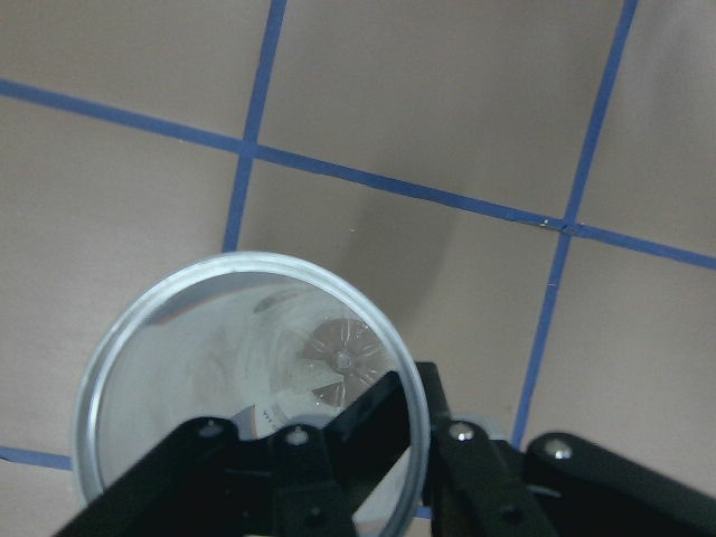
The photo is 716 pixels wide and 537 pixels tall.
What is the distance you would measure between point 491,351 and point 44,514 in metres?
0.343

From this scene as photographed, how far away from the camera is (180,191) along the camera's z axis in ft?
1.168

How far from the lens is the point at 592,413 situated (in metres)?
0.415

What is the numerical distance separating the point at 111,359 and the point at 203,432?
0.226 feet

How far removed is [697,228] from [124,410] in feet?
1.384

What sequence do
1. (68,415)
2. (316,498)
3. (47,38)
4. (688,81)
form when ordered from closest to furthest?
(316,498) → (47,38) → (68,415) → (688,81)

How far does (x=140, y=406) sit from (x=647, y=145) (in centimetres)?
39.0

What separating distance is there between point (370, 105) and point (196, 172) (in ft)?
0.422

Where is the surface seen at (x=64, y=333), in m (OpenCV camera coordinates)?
(-0.207, 0.046, 0.357)

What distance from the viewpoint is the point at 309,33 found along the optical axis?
0.355m

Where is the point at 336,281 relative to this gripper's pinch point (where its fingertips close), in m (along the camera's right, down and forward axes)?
(-0.022, -0.033, 0.026)

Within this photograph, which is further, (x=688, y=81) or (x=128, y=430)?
(x=688, y=81)

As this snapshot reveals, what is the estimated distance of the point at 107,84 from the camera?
342 mm

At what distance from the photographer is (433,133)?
37.4 cm

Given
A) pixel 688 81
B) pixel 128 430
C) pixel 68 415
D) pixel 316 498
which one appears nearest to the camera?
pixel 316 498

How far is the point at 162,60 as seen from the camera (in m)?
0.345

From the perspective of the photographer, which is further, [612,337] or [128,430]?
[612,337]

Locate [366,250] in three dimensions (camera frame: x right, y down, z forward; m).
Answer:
(-0.001, -0.012, 0.377)

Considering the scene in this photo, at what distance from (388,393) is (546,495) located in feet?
0.193

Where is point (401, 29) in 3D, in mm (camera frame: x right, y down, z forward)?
(24, -165, 363)

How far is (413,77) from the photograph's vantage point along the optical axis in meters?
0.368

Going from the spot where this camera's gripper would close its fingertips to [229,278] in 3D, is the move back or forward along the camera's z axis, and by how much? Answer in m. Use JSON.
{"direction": "forward", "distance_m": 0.027}

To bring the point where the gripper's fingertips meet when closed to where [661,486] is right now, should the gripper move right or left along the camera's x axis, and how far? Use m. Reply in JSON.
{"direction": "right", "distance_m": 0.042}

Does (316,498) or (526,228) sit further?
(526,228)

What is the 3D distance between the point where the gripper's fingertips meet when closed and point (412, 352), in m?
0.233

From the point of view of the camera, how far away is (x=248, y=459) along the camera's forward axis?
0.346ft

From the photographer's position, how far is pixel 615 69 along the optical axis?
1.271 feet
